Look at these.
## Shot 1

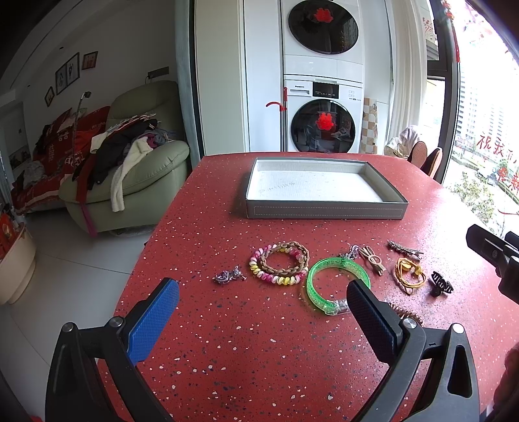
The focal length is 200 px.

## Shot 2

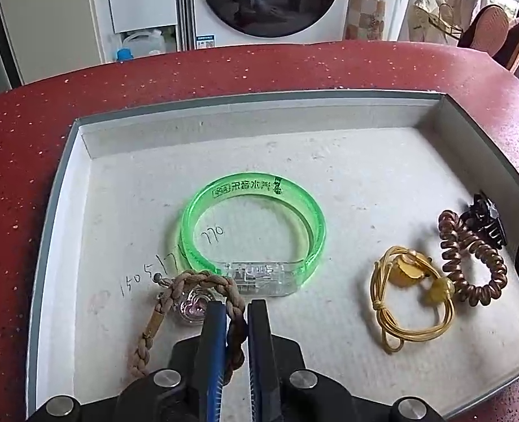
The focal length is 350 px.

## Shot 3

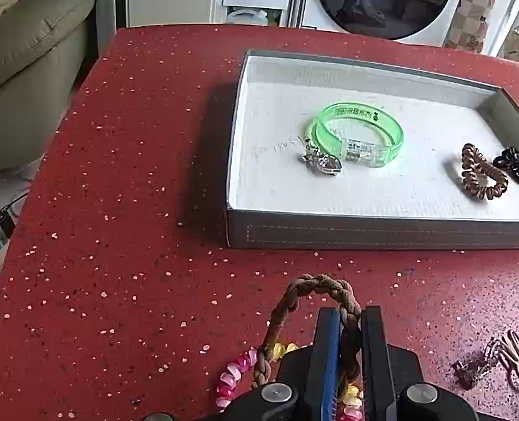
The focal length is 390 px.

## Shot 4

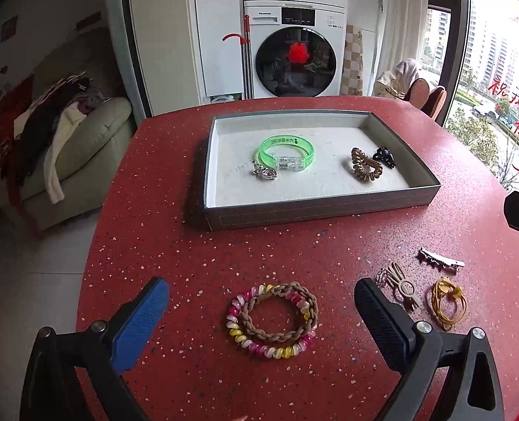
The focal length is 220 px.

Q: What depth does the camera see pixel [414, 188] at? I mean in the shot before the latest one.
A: approx. 11.1 inches
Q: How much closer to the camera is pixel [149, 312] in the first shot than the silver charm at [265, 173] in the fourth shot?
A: 8.0 inches
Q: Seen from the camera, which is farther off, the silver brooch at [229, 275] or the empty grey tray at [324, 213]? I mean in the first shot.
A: the empty grey tray
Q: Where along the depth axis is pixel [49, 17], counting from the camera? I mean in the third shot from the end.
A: approx. 27.0 inches
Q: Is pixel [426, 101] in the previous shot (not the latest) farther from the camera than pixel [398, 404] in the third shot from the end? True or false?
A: true
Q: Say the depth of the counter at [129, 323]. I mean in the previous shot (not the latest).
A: approx. 8.2 inches
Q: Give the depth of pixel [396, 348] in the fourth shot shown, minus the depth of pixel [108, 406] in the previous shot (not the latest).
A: -4.6 inches
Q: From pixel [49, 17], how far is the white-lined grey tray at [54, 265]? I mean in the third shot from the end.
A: approx. 34.6 inches
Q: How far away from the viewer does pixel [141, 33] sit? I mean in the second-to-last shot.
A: approx. 18.4 inches
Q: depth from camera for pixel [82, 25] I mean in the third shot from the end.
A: approx. 29.0 inches
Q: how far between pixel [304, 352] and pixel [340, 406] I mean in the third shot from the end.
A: approx. 3.2 inches
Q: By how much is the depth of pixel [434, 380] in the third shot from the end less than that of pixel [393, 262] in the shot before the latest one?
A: 4.0 inches
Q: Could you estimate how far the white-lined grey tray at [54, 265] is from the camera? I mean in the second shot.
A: approx. 5.8 inches
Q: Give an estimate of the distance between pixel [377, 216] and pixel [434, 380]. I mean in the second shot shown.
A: approx. 4.0 inches
